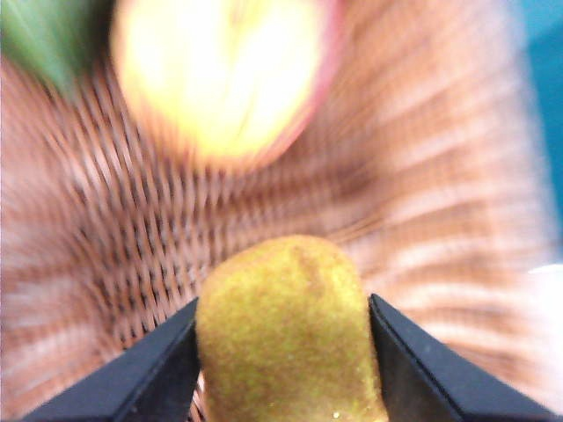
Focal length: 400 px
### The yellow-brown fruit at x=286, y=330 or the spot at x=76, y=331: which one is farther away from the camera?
the spot at x=76, y=331

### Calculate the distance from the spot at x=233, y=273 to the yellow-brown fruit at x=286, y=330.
roughly 2.0 cm

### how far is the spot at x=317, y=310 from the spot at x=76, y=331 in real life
roughly 11.1 cm

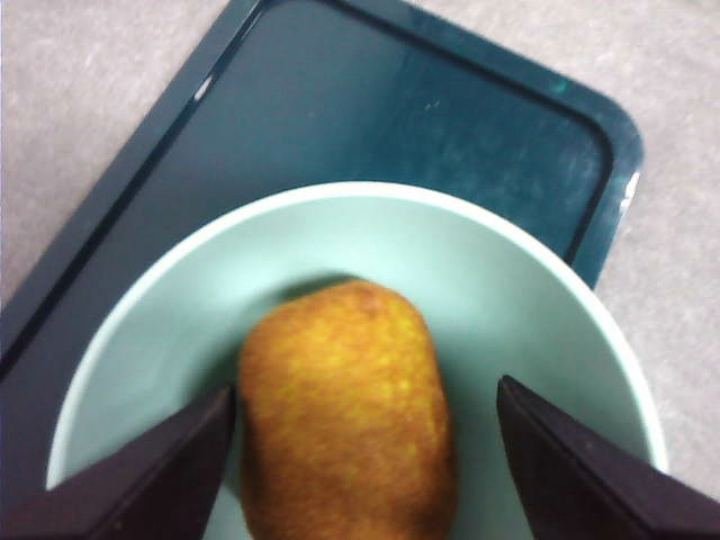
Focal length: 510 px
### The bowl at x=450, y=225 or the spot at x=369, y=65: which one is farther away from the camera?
the spot at x=369, y=65

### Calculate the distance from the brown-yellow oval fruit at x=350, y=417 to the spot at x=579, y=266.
roughly 10.3 cm

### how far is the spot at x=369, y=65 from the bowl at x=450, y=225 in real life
roughly 10.0 cm

